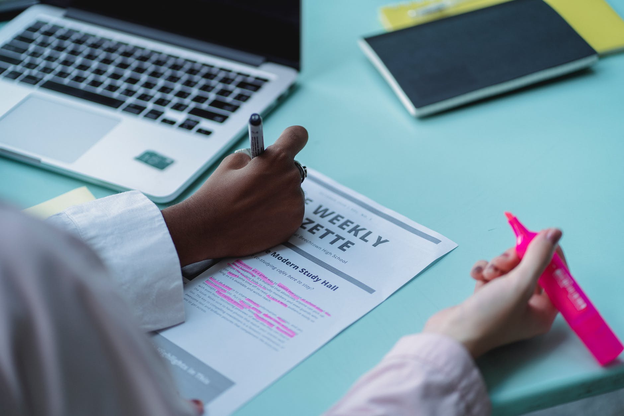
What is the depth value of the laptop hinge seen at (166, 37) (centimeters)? 95.3
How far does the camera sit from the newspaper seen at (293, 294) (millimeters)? 703
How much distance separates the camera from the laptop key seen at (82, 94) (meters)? 0.889
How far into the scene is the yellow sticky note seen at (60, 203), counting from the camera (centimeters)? 78.1
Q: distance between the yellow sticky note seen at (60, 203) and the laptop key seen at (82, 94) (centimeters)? 15.5
